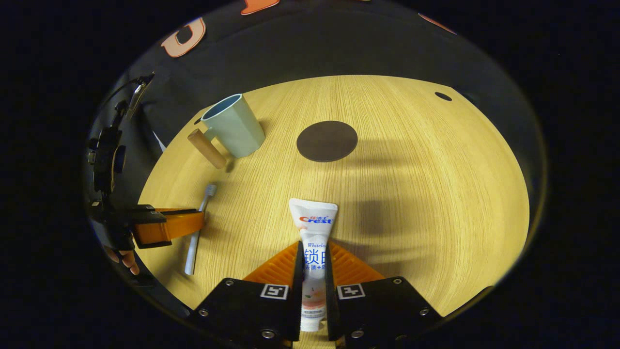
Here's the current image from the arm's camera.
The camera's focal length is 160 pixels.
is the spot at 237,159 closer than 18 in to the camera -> yes
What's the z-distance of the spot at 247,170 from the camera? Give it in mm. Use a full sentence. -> From the viewpoint of this photo, the spot at 247,170 is 239 mm away.
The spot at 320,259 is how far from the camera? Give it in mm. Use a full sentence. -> The distance between the lens and the spot at 320,259 is 121 mm.
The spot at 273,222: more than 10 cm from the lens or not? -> yes
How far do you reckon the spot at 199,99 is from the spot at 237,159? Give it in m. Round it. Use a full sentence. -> The straight-line distance between the spot at 199,99 and the spot at 237,159 is 0.59 m.
